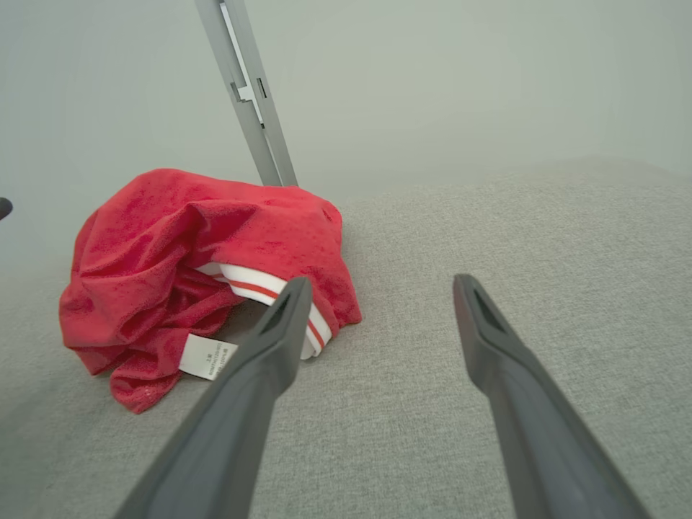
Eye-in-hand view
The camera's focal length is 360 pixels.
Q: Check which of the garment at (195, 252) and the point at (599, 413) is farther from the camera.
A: the garment at (195, 252)
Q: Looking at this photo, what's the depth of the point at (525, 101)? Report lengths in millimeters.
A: around 672 mm
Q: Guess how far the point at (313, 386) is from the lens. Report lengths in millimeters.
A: around 219 mm
